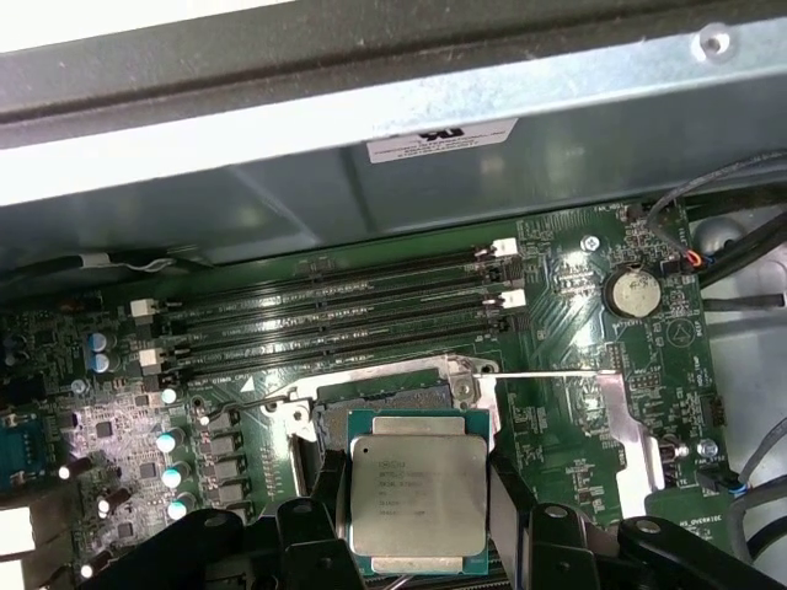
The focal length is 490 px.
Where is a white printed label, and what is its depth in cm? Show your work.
Position in the image: (485, 134)
Edges: (369, 152), (510, 129)
Span in the image = √((510 - 369)² + (152 - 129)²) = 143 px
True span ≈ 3.0 cm
Depth = focal length × true span / span in the image = 490 × 3.0 / 143 = 10.3 cm
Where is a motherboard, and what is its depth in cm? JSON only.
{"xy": [145, 392], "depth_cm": 21.4}
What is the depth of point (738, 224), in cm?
22.5
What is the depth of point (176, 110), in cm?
6.1
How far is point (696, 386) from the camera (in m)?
0.210
